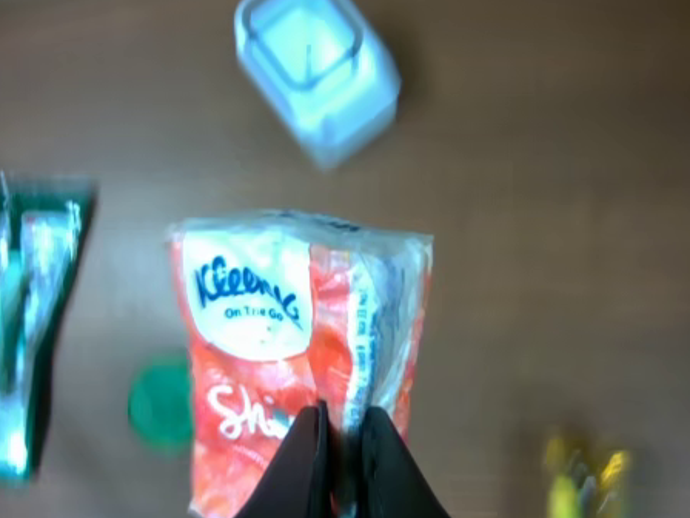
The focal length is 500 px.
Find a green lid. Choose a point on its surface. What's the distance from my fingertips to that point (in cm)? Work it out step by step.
Where the fingertips would meet: pixel (343, 430), depth ≈ 9.5 cm
Green lid: pixel (159, 404), depth ≈ 44.7 cm
Forward = object depth − fingertip depth = 44.7 − 9.5 = 35.2 cm
Right of the fingertips ≈ -16.6 cm
Down from the fingertips ≈ 10.6 cm
Distance = √(forward² + right² + down²) = √(35.2² + (-16.6)² + 10.6²) = 40.3 cm
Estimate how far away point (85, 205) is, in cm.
51.3
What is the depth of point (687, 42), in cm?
39.8
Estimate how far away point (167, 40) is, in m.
0.53
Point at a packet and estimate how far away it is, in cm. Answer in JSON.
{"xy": [5, 281], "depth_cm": 47.8}
